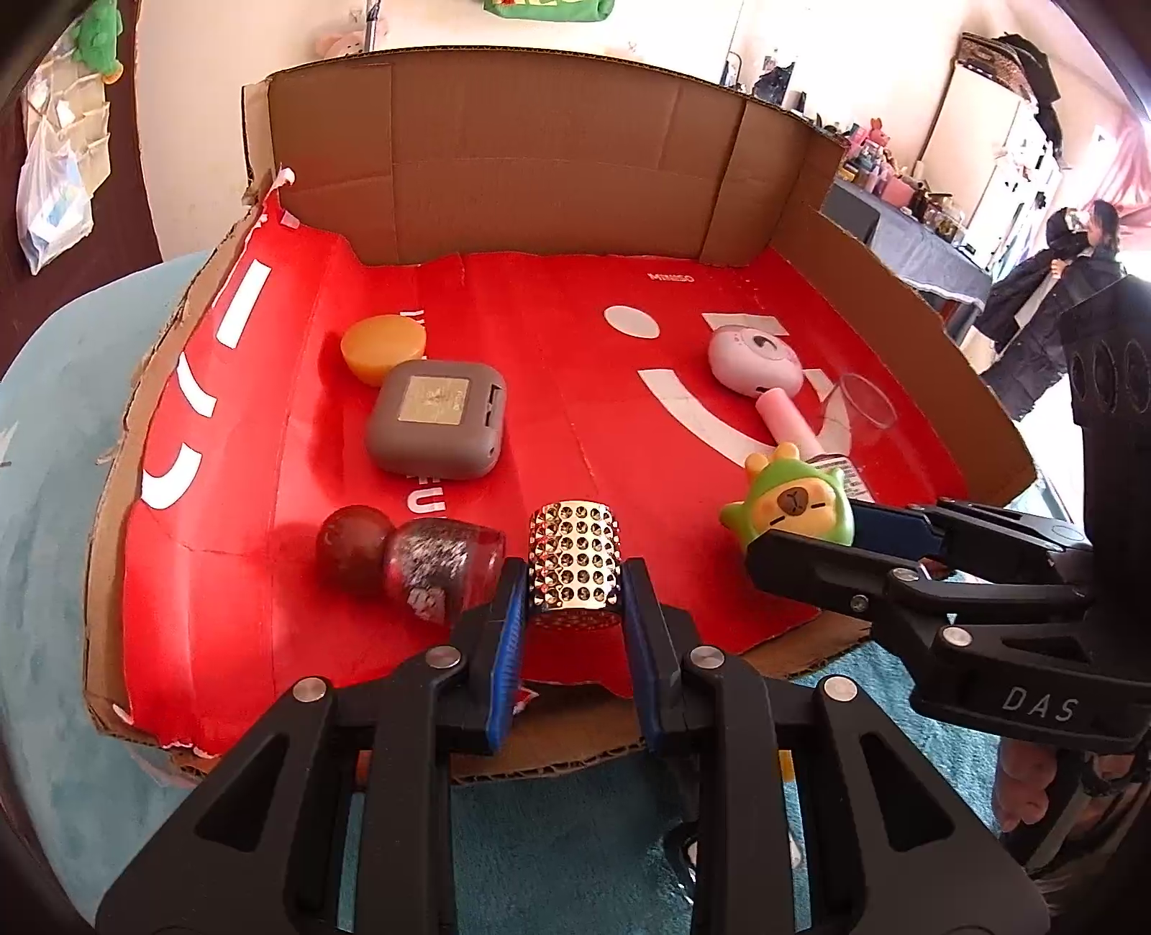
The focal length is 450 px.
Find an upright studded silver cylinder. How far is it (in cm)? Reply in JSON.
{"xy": [574, 565], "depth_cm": 10.7}
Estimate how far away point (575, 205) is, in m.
0.246
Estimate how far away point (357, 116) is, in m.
0.161
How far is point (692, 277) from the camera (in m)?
0.289
